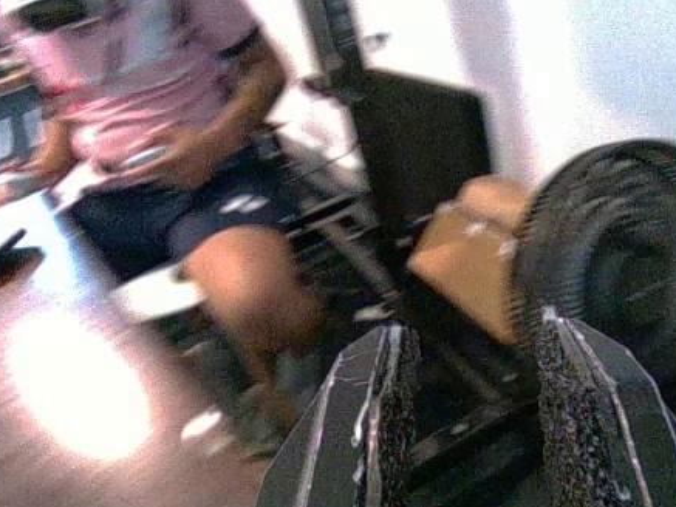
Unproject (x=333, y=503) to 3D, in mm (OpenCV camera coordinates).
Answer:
(0, 28, 70)

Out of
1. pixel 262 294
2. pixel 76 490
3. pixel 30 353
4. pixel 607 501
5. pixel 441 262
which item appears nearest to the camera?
pixel 607 501

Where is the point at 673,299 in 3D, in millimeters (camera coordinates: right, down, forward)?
(388, 53, 695)

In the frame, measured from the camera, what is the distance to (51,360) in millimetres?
437

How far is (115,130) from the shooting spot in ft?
3.661

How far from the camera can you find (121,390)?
1.246ft

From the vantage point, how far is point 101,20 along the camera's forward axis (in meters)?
1.041

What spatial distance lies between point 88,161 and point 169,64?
235 mm

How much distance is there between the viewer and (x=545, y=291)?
645 mm

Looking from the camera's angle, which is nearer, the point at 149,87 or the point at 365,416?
the point at 365,416

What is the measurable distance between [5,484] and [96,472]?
56 millimetres

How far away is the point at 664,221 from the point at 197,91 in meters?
0.775

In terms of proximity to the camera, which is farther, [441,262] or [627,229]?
[441,262]

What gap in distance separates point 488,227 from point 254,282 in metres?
0.425

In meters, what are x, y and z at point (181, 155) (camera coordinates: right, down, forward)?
(-0.247, -0.157, 1.046)

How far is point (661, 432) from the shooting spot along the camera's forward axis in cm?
7.1

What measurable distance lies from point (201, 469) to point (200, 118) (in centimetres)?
90.0

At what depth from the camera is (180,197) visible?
3.584 ft

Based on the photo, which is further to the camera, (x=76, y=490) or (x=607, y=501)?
(x=76, y=490)

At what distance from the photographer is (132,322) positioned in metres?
0.442

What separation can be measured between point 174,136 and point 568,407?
3.489 ft

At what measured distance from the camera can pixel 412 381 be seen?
0.327 feet

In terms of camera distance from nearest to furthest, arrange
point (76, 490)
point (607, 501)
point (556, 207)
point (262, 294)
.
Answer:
point (607, 501), point (76, 490), point (556, 207), point (262, 294)
